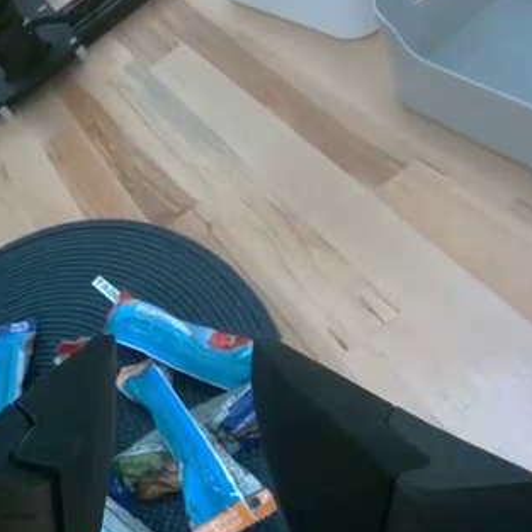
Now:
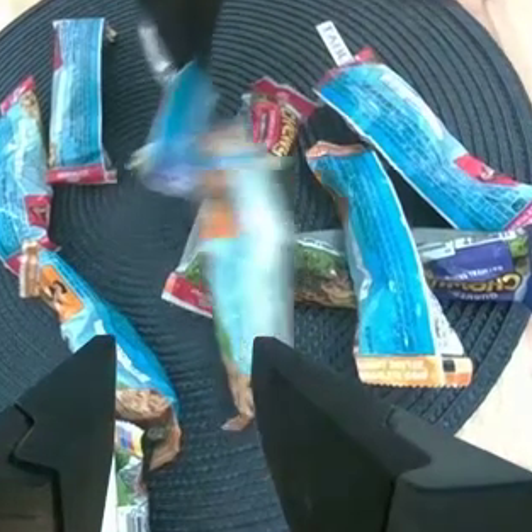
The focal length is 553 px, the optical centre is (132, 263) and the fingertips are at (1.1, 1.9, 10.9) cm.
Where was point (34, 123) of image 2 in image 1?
out of view
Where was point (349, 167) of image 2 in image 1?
[141, 383]
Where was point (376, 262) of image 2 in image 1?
[178, 448]
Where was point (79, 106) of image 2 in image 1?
out of view
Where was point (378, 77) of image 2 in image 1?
[133, 309]
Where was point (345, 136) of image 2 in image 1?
[135, 357]
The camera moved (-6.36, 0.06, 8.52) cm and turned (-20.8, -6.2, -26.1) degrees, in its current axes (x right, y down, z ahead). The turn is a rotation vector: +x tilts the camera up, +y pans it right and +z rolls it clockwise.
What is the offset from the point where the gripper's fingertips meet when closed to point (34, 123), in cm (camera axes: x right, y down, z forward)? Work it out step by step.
Match in image 1: out of view, so can't triangulate
Depth by eye ≈ 34.1 cm
Right of the camera = (x − centre x) × depth / focal length = (34 − 132) × 34.1 / 553 = -6.0 cm
Down from the camera = (y − centre y) × depth / focal length = (123 − 263) × 34.1 / 553 = -8.6 cm
Offset = (right, down, depth) − fingertips = (-6.0, -8.6, 34.1) − (1.1, 1.9, 10.9) = (-7.1, -10.5, 23.2) cm
Is that point where the fingertips would close? no
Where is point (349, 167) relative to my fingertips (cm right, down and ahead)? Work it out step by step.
Match in image 1: (141, 383)
Lens distortion: small
Corrected for the turn = (141, 383) rotated by (20.8, 6.2, 26.1) degrees = (191, 192)
Shift in x = 191 − 349 = -158 px
Pixels from centre = 191 − 132 = 59 px
Depth = (focal length × move right − pixels from centre × move ahead) / shift = (553 × (-6.36) − 59 × 8.52) / (-158) = (-3517.08 − 502.68) / (-158) = -4019.76 / (-158) = 25.4 cm
Right of the camera = (x − centre x) × depth / focal length = (349 − 132) × 25.4 / 553 = 10.0 cm
Down from the camera = (y − centre y) × depth / focal length = (167 − 263) × 25.4 / 553 = -4.4 cm
Offset = (right, down, depth) − fingertips = (10.0, -4.4, 25.4) − (1.1, 1.9, 10.9) = (8.9, -6.3, 14.5) cm
Is that point where the fingertips would close? no
